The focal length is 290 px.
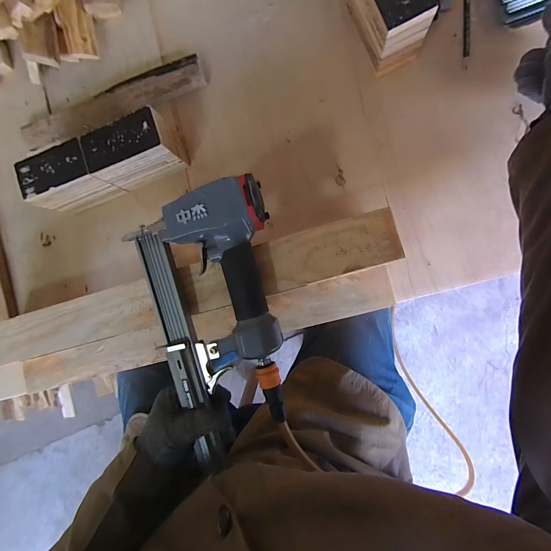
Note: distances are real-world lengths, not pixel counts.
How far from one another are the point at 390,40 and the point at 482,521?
1.567 ft

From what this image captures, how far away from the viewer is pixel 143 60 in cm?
50.7

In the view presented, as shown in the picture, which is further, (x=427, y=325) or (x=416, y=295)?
(x=427, y=325)

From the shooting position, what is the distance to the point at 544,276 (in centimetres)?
25.6

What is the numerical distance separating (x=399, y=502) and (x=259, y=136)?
1.540ft

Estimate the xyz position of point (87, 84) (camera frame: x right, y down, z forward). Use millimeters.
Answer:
(-335, -341, 518)

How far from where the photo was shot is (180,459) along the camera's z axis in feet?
1.083

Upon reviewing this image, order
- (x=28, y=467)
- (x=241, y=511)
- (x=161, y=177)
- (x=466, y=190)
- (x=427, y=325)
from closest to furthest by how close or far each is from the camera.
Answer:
(x=241, y=511) → (x=466, y=190) → (x=161, y=177) → (x=427, y=325) → (x=28, y=467)

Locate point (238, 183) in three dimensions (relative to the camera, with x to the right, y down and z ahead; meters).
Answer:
(-0.037, -0.093, 0.294)

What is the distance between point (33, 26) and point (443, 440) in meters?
1.437

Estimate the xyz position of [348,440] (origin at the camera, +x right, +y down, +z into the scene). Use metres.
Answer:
(0.110, 0.249, 0.437)

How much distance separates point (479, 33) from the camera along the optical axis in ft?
1.329

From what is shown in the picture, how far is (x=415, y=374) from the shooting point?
989 mm

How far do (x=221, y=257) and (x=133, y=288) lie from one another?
136 mm

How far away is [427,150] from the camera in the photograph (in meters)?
0.423

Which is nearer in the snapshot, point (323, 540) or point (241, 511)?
point (323, 540)

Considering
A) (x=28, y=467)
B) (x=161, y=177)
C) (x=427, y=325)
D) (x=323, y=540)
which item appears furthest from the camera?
(x=28, y=467)

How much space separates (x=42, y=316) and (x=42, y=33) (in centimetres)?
46.7

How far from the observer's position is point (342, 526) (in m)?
0.208

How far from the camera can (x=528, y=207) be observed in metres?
0.307

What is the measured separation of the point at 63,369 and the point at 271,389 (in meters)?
0.412

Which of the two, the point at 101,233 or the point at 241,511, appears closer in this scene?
the point at 241,511
